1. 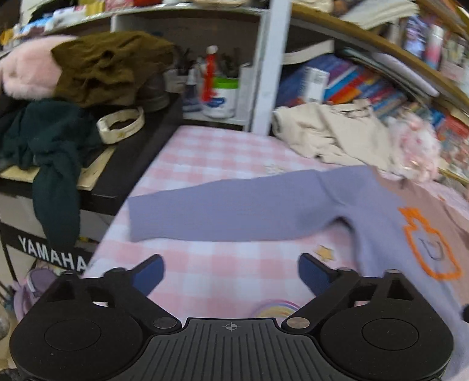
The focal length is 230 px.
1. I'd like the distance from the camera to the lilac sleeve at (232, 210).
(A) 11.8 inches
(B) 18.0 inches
(A)
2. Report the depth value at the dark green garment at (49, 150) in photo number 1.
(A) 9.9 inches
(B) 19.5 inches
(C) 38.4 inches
(A)
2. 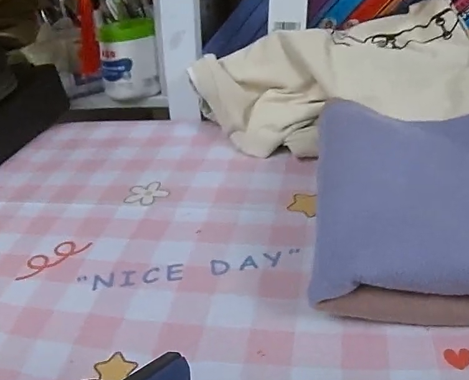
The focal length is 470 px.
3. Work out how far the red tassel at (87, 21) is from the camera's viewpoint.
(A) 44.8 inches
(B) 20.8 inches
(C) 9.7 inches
(B)
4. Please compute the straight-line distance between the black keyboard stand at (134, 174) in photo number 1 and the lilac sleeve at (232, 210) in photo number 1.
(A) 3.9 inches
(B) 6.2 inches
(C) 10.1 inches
(B)
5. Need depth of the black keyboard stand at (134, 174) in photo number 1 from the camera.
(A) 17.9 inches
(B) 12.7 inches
(B)
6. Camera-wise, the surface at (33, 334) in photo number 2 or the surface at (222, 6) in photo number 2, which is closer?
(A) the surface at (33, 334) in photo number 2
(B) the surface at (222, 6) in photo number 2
(A)
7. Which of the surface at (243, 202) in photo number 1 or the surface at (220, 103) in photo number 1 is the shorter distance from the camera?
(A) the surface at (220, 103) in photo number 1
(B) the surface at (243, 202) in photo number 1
(B)
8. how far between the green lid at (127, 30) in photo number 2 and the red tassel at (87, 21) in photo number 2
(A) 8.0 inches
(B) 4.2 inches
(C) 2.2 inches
(C)
